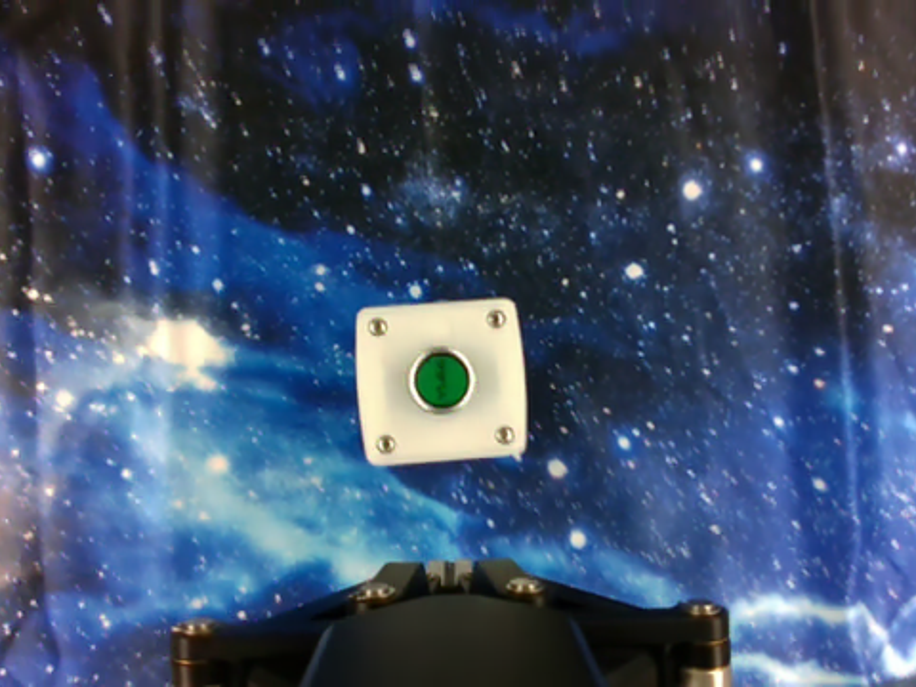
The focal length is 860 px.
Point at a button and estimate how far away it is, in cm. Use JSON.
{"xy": [441, 380], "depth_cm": 36.6}
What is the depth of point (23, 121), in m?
0.441
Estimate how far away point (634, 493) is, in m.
0.449
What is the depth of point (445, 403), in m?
0.367
